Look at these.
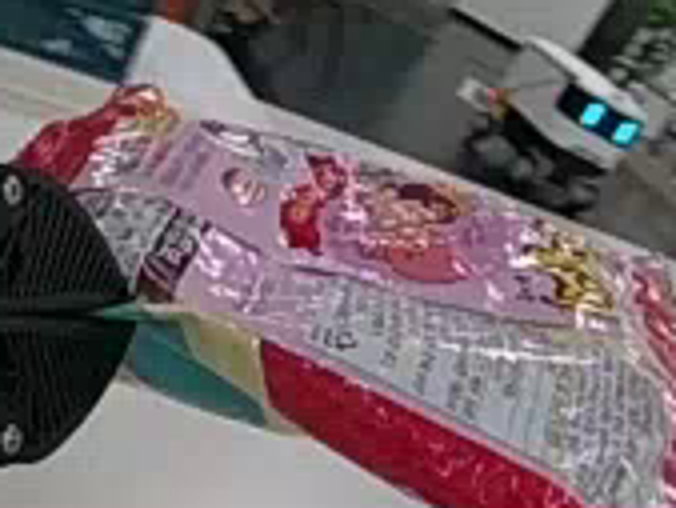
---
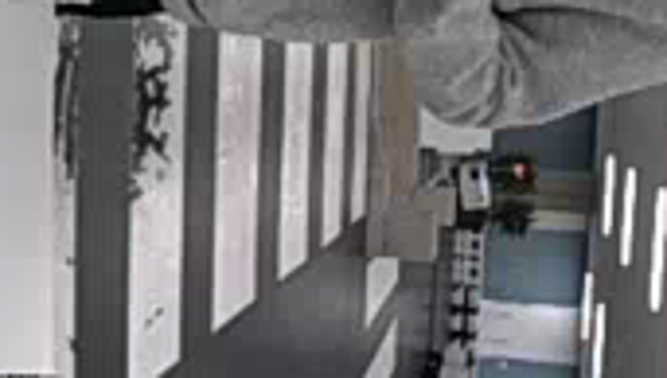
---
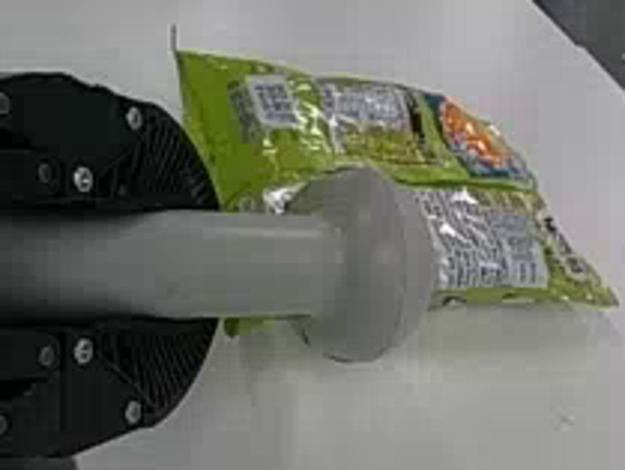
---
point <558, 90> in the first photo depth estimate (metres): 4.60
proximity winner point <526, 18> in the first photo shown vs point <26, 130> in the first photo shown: point <26, 130> in the first photo shown
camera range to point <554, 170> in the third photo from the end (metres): 4.80
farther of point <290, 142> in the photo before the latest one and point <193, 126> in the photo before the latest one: point <290, 142> in the photo before the latest one
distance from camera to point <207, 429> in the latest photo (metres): 0.25
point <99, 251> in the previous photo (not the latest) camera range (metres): 2.41
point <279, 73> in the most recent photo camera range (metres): 0.35
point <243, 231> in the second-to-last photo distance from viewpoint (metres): 3.68
